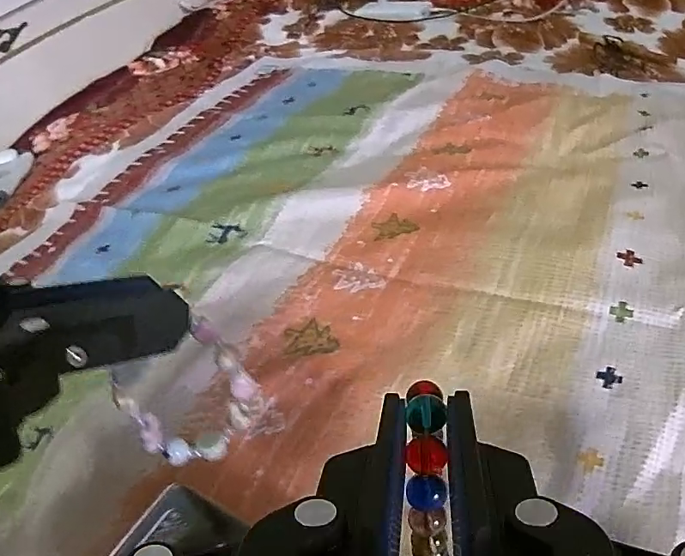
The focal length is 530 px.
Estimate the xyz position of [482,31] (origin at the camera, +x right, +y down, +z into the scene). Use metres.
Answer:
(0.217, -0.408, 0.778)

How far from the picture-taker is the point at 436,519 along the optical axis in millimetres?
107

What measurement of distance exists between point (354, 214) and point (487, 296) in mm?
155

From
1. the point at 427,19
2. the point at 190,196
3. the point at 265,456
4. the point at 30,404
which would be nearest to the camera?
the point at 30,404

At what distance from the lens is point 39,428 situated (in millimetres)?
323

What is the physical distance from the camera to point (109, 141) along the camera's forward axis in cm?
71.7

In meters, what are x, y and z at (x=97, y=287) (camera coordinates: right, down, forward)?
(-0.072, 0.003, 0.142)

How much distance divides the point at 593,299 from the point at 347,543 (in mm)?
303

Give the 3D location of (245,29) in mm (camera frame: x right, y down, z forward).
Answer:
(-212, -499, 980)

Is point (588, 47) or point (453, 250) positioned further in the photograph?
point (588, 47)

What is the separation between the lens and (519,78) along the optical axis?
0.633m

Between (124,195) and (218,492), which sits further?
(124,195)

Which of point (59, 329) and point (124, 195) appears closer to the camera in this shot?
point (59, 329)

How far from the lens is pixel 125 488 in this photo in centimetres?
27.8

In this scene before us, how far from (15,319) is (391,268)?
306mm

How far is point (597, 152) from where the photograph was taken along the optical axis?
46.8cm

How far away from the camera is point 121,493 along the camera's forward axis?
275 millimetres

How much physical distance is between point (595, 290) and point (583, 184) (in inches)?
5.67

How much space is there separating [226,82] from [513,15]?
495 mm

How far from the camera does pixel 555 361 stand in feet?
0.971

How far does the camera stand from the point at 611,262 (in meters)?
0.346

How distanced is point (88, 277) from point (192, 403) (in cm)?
21.8

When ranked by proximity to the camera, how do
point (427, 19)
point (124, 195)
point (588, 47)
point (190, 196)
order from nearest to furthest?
point (190, 196) → point (124, 195) → point (588, 47) → point (427, 19)
